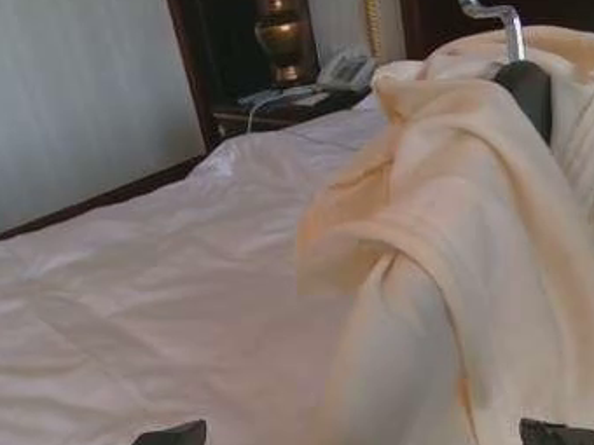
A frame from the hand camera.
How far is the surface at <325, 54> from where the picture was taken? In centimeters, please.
The surface at <325, 54> lies at roughly 298.5 cm from the camera.

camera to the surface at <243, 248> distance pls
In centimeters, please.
The camera sees the surface at <243, 248> at a depth of 135.7 cm.

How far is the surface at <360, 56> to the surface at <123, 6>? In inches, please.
Measured point to point, the surface at <360, 56> and the surface at <123, 6> are 65.2 in apart.

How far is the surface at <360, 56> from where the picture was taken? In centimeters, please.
In this image, the depth of the surface at <360, 56> is roughly 264.4 cm.

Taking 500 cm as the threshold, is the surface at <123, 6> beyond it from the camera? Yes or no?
No

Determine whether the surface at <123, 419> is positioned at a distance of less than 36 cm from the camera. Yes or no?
No

